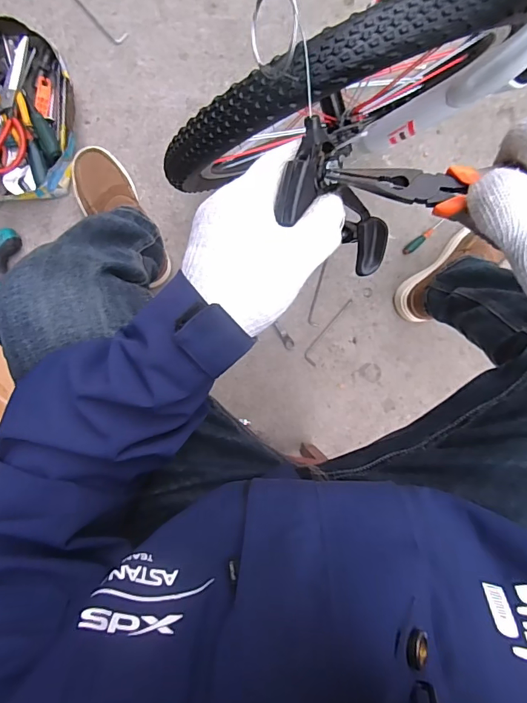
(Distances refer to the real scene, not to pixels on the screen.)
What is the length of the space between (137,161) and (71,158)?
0.406 feet

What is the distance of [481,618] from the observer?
23.4 cm

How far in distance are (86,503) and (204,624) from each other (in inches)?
4.42

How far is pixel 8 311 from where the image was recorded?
0.998 feet

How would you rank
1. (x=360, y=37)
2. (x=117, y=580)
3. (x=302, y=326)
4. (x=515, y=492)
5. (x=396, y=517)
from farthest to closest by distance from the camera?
(x=302, y=326) > (x=515, y=492) > (x=360, y=37) > (x=396, y=517) > (x=117, y=580)

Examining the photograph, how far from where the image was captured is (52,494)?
27.7 cm

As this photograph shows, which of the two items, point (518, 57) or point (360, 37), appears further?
point (518, 57)

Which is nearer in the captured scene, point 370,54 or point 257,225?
point 257,225

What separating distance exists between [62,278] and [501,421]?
1.467ft

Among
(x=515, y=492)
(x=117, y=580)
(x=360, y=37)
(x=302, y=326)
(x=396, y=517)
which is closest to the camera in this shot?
(x=117, y=580)

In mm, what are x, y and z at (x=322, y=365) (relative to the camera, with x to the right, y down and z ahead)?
(115, 27, 896)

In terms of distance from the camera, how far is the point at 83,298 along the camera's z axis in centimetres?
31.1

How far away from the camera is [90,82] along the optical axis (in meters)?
0.724

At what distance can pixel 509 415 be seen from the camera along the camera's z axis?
0.469 m

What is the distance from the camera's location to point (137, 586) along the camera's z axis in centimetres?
23.4

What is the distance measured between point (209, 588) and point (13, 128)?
782mm

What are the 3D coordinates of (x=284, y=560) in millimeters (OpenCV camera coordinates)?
(9, 114, 242)

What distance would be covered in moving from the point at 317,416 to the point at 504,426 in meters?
0.457

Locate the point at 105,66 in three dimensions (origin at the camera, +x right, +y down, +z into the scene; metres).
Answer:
(-0.297, -0.532, 0.727)

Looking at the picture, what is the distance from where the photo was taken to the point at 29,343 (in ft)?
0.998

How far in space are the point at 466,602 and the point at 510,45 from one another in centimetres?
44.8

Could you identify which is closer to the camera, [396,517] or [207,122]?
[396,517]

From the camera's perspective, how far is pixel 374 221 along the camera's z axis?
29.4 centimetres
